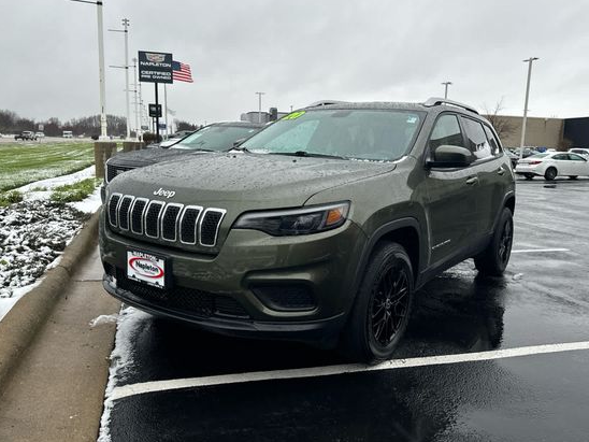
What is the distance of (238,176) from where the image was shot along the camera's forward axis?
3.26 m

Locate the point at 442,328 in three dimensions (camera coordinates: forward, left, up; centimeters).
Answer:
(431, -121, -88)

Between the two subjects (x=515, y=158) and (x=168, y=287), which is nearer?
(x=168, y=287)

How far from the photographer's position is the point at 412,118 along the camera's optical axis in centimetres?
423

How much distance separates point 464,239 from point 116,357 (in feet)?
9.91

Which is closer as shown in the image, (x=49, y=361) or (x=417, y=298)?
(x=49, y=361)

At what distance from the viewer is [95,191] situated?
11.1 meters

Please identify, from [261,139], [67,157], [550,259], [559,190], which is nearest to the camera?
[261,139]

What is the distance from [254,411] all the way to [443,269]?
2.15 m

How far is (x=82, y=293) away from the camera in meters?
4.93

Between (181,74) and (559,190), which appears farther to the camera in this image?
(181,74)

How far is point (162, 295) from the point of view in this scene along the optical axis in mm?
3170

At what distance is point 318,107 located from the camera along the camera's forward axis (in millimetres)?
4974

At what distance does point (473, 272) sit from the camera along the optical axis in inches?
245

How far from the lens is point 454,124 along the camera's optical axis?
4.70 metres

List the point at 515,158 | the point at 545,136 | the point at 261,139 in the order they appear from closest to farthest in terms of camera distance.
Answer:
the point at 261,139, the point at 515,158, the point at 545,136

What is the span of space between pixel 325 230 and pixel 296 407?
103 cm

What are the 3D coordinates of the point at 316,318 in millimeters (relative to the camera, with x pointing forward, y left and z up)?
(2978, -124, -552)

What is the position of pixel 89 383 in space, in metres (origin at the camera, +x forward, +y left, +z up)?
(3.28, 1.26, -1.00)

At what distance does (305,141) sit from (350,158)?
58cm

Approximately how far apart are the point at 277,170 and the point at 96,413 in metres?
1.77

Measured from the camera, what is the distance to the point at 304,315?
295cm

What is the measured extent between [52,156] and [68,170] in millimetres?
12996
